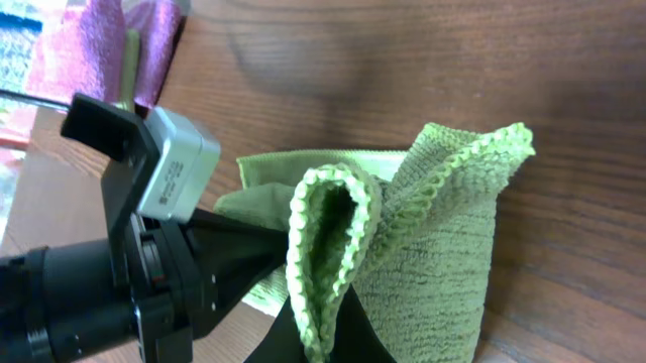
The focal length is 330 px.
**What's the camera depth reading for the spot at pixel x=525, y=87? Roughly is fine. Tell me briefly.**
Its depth is about 7 inches.

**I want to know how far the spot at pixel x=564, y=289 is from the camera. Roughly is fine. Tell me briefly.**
About 6 inches from the camera.

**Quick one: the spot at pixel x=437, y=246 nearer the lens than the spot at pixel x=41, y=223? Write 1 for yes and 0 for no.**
1

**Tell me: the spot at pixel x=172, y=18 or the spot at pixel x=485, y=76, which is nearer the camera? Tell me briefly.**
The spot at pixel x=485, y=76.

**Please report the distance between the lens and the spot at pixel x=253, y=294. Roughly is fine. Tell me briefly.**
Around 9 inches.

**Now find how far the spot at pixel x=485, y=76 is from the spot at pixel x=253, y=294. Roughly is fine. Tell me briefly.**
Estimated: 8 inches.

